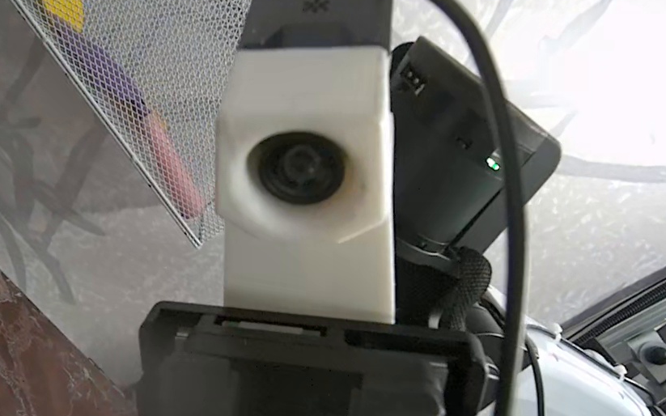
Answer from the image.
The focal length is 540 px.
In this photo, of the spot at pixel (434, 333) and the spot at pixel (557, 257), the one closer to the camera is the spot at pixel (434, 333).
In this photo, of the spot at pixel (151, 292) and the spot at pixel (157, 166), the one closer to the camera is the spot at pixel (157, 166).
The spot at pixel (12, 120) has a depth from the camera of 0.566 m.
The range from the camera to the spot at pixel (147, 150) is 0.502 m.
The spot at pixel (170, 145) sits 0.526 m from the camera.
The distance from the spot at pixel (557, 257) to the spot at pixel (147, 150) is 0.547 m.
